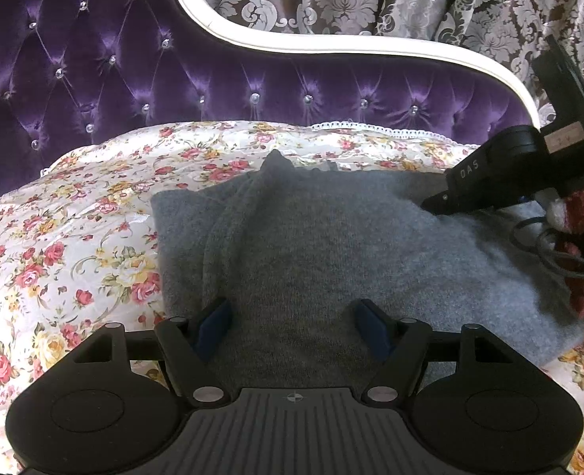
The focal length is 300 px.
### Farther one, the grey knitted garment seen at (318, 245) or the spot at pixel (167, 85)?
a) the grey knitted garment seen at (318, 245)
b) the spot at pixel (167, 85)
b

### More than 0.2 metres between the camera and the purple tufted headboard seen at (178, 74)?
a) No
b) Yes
b

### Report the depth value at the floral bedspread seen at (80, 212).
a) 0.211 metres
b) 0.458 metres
a

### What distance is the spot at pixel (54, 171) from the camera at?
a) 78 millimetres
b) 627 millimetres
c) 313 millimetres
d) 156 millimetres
c

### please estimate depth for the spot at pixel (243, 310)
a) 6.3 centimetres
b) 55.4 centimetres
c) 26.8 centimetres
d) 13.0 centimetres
d

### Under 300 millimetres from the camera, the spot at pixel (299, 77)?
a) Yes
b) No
b

